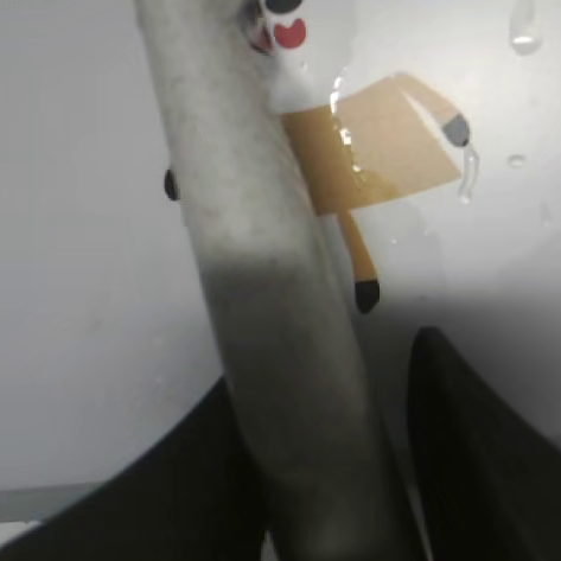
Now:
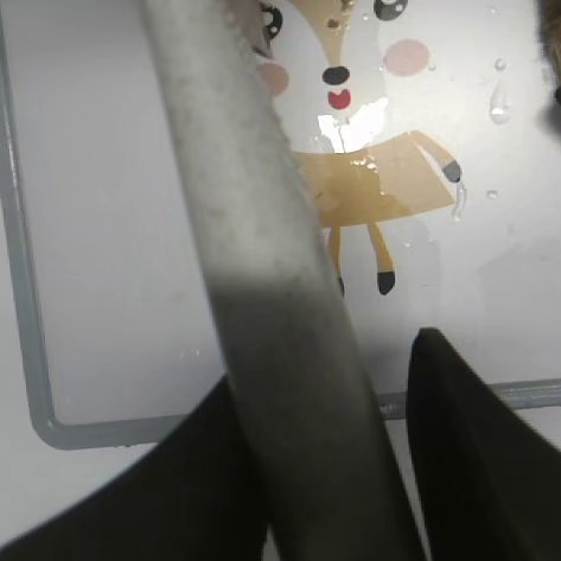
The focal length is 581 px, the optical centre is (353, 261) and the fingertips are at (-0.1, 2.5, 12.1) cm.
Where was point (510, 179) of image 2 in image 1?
[544, 137]
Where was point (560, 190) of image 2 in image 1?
out of view
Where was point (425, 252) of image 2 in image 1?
[420, 250]
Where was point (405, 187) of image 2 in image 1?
[388, 158]
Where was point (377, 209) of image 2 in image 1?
[350, 191]
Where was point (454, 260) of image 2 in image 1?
[464, 260]
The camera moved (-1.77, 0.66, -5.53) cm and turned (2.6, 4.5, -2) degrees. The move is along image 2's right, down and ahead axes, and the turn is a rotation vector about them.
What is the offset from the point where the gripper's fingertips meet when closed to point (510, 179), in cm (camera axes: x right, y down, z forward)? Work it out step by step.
Match in image 1: (544, 137)
Lens distortion: small
With the camera's turn undone = (544, 137) rotated by (-2.6, -4.5, 2) degrees = (497, 173)
Shift in x = 497 − 510 = -13 px
Pixels from centre = 497 − 353 = 144 px
Depth = (focal length × move right − pixels from centre × move ahead) / shift = (581 × (-1.77) − 144 × (-5.53)) / (-13) = (-1028.37 − (-796.32)) / (-13) = -232.05 / (-13) = 17.9 cm
Right of the camera = (x − centre x) × depth / focal length = (510 − 353) × 17.9 / 581 = 4.8 cm
Down from the camera = (y − centre y) × depth / focal length = (179 − 261) × 17.9 / 581 = -2.5 cm
From the fingertips = (right, down, depth) − fingertips = (4.8, -2.5, 17.9) − (-0.1, 2.5, 12.1) = (4.9, -5.0, 5.8) cm
Between the fingers? no
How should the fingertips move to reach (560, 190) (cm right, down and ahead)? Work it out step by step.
Match in image 1: out of view, so can't triangulate
Depth ≈ 17.7 cm
Right of the camera = (x − centre x) × depth / focal length = (560 − 353) × 17.7 / 581 = 6.3 cm
Down from the camera = (y − centre y) × depth / focal length = (190 − 261) × 17.7 / 581 = -2.2 cm
From the fingertips = (right, down, depth) − fingertips = (6.3, -2.2, 17.7) − (-0.1, 2.5, 12.1) = (6.4, -4.7, 5.6) cm
Between the fingers? no
